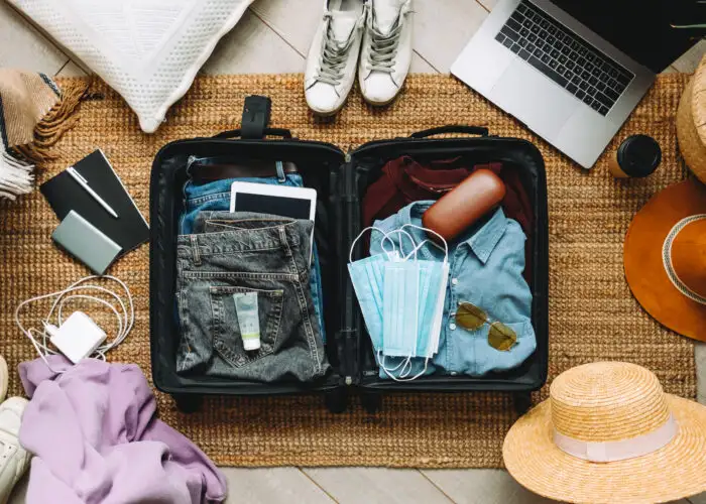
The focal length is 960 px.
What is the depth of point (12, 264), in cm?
190.9
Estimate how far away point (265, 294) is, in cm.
171.4
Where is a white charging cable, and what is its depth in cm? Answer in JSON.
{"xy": [71, 296], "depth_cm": 190.4}
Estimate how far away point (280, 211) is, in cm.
175.6
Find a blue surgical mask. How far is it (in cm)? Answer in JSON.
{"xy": [413, 309], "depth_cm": 171.9}
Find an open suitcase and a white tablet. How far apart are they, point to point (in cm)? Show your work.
Open suitcase: at (335, 251), depth ~ 179.3 cm
White tablet: at (274, 202), depth ~ 175.5 cm
Gap across the image ~ 14.2 cm
Depth gap = 179.3 - 175.5 = 3.8 cm
Total distance = sqrt(gap across the image**2 + depth gap**2) = sqrt(14.2**2 + 3.8**2) = 14.7 cm
